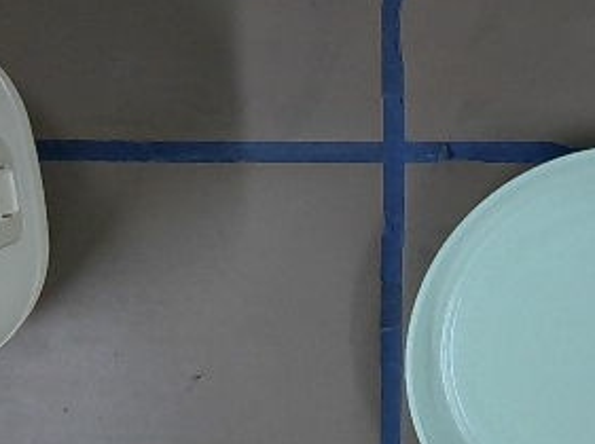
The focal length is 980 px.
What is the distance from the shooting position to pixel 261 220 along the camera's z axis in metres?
0.472

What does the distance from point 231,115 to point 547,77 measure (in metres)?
0.149

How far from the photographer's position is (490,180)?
458 mm

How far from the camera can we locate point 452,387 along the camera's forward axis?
18.12 inches

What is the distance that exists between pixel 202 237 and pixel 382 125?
0.102m

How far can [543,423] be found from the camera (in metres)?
0.463

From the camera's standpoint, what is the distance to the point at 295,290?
47.5cm

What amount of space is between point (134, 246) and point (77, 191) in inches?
1.48

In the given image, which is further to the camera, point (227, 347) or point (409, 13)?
point (227, 347)

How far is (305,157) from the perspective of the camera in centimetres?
46.5

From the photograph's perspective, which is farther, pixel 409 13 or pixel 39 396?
pixel 39 396

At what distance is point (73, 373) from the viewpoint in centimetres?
49.3

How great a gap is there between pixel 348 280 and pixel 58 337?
14.5 cm

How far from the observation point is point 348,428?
0.483 meters

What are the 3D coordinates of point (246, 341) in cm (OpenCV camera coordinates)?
(-2.4, 5.8, 48.2)

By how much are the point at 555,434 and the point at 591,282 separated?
0.250ft

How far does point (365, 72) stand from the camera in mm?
457

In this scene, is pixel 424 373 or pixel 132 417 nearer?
pixel 424 373

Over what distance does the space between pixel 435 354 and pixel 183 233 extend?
13.3 centimetres

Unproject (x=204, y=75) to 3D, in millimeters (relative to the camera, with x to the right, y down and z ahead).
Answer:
(-44, -69, 465)

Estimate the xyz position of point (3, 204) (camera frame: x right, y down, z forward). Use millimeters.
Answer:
(-117, -7, 402)
